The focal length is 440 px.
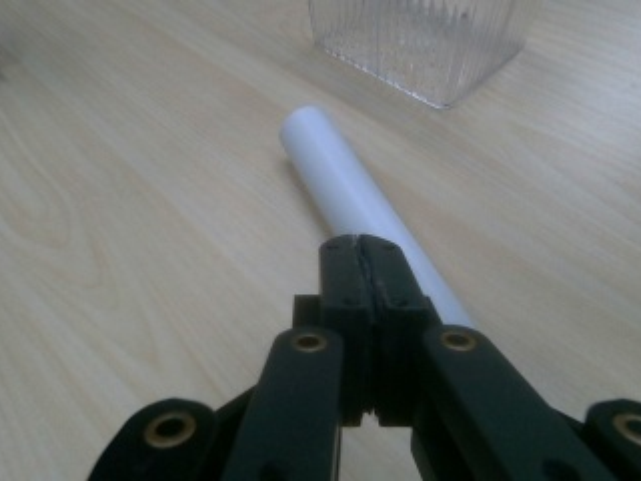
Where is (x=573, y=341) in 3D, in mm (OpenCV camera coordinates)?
(92, 37, 157)

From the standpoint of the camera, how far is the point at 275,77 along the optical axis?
0.253 m

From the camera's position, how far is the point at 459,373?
6.3 cm

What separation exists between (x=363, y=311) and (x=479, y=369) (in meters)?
0.022

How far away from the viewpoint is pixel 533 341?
159mm

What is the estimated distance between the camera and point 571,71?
0.781 ft

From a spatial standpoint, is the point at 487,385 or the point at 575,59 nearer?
the point at 487,385

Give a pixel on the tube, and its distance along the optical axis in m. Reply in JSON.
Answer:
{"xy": [347, 191], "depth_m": 0.177}

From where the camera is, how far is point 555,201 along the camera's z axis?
0.192 metres

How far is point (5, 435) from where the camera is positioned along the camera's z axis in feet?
0.500

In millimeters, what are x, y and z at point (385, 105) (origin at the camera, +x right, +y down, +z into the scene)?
(35, -72, 233)

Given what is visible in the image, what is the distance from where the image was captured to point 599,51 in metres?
0.246

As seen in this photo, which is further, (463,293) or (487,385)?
(463,293)

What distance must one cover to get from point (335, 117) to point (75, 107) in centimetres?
15.3

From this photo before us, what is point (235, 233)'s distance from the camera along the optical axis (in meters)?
0.194

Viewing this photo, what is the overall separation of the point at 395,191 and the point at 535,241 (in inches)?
2.46

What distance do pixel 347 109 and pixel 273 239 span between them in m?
0.089

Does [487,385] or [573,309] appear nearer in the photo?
[487,385]
